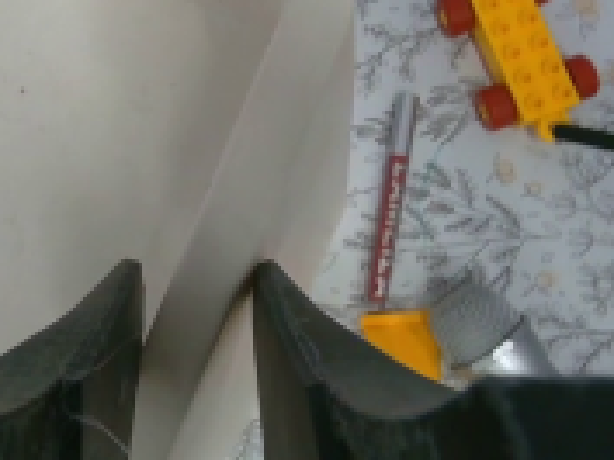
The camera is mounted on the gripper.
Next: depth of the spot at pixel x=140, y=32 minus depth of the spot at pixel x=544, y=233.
-8.6 inches
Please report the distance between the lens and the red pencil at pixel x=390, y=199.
15.6 inches
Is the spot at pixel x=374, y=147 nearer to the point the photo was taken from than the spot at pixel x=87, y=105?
no
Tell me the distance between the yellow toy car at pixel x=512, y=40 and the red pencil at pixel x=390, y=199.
4.5 inches
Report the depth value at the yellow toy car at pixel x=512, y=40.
14.9 inches
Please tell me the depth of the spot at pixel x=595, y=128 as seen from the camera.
15.8 inches
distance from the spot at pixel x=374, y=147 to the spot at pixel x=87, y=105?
9.9 inches
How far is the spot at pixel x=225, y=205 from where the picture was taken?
5.4 inches
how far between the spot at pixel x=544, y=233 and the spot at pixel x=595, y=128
2.8 inches
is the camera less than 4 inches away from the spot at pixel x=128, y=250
no
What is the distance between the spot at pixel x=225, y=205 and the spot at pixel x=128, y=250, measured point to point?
1.9 inches
